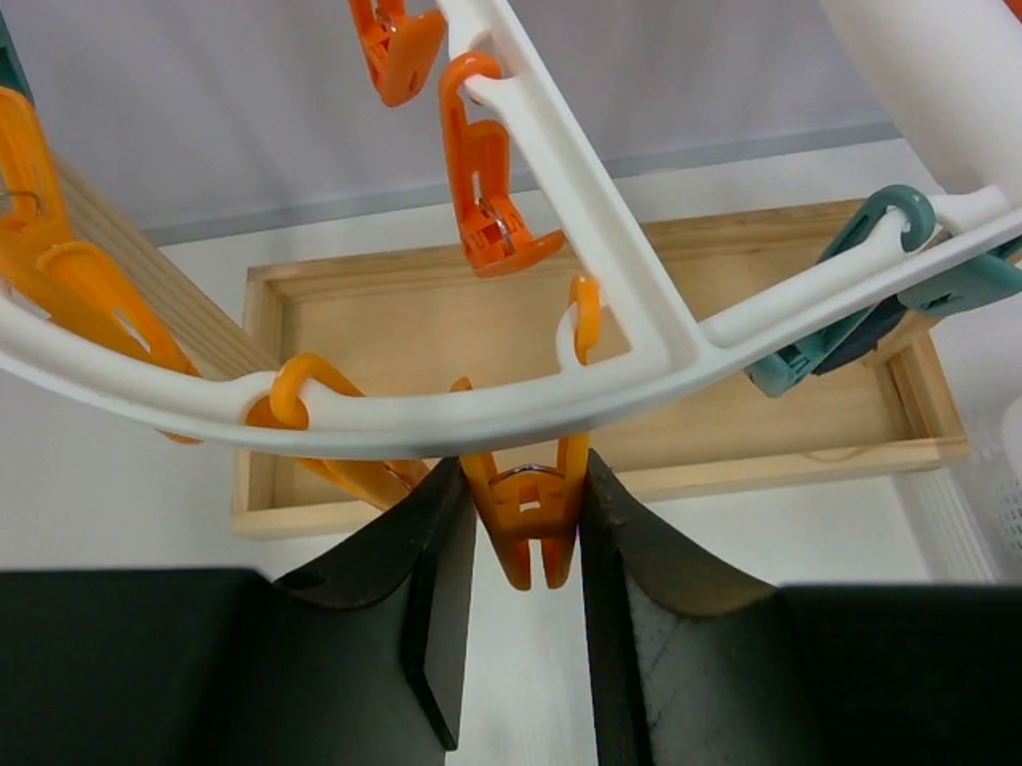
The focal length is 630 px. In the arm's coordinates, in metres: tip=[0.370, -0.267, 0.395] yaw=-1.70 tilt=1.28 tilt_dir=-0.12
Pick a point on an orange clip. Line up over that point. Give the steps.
Orange clip: pixel (505, 493)
Where the gripper would land: (523, 464)
Error right in the image ~ -0.002 m
Error up in the image ~ -0.012 m
Image right, in the arm's axes = (cos(yaw), sin(yaw)) = (cos(-1.70), sin(-1.70)) = (-0.129, -0.992)
Image up, in the arm's axes = (-sin(yaw), cos(yaw)) = (0.992, -0.129)
Move = error right * image right + error up * image up = -0.002 * (-0.129, -0.992) + (-0.012) * (0.992, -0.129) = (-0.012, 0.004) m
Target = tip + move = (0.370, -0.267) + (-0.012, 0.004) = (0.358, -0.263) m
Distance to move = sqrt((-0.012)**2 + 0.004**2) = 0.013 m
Lined up to begin with (within 0.02 m)? 0.013 < 0.02, so yes
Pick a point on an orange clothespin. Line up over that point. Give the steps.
Orange clothespin: pixel (499, 243)
Where the gripper would land: (523, 464)
Error right in the image ~ -0.007 m
Error up in the image ~ 0.064 m
Image right, in the arm's axes = (cos(yaw), sin(yaw)) = (cos(-1.70), sin(-1.70)) = (-0.129, -0.992)
Image up, in the arm's axes = (-sin(yaw), cos(yaw)) = (0.992, -0.129)
Move = error right * image right + error up * image up = -0.007 * (-0.129, -0.992) + 0.064 * (0.992, -0.129) = (0.064, -0.001) m
Target = tip + move = (0.370, -0.267) + (0.064, -0.001) = (0.434, -0.268) m
Distance to move = sqrt(0.064**2 + (-0.001)**2) = 0.064 m
Lined up to begin with (within 0.02 m)? 0.064 >= 0.02, so no
